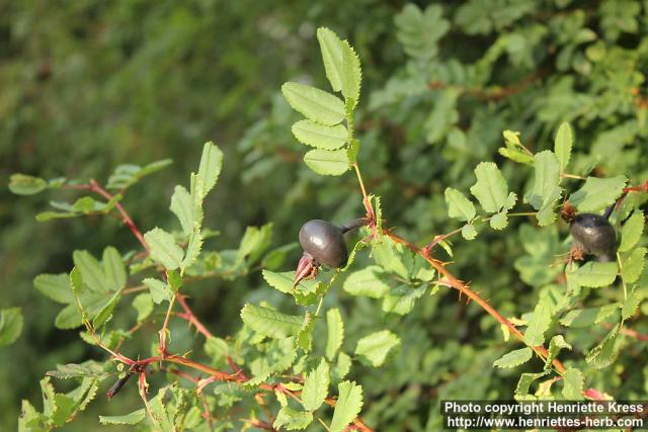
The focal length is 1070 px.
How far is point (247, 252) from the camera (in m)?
0.326
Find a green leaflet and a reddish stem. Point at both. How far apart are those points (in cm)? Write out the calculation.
Green leaflet: at (340, 64), depth ≈ 26.8 cm
Reddish stem: at (471, 294), depth ≈ 26.5 cm
Difference across the image ≈ 6.6 cm
Depth difference = 26.8 − 26.5 = 0.3 cm
Distance = √(difference across the image² + depth difference²) = √(6.6² + 0.3²) = 6.6 cm
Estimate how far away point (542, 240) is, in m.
0.351
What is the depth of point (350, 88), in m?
0.262
